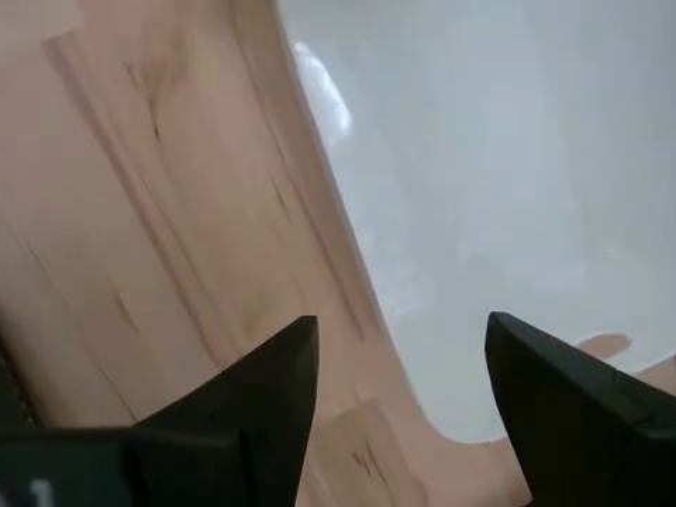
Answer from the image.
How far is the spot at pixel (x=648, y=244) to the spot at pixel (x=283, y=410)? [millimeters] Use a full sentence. The distance of the spot at pixel (x=648, y=244) from the spot at pixel (x=283, y=410) is about 207 millimeters.
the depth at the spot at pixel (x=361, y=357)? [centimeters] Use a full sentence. The spot at pixel (x=361, y=357) appears at a camera distance of 23.8 centimeters.
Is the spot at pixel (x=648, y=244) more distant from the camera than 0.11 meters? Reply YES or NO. YES
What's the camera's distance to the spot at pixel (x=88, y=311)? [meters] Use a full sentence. In camera coordinates, the spot at pixel (x=88, y=311) has a depth of 0.213 meters.
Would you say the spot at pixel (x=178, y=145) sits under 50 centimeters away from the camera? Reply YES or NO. YES
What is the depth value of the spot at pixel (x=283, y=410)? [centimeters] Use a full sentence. The camera sees the spot at pixel (x=283, y=410) at a depth of 7.5 centimeters.
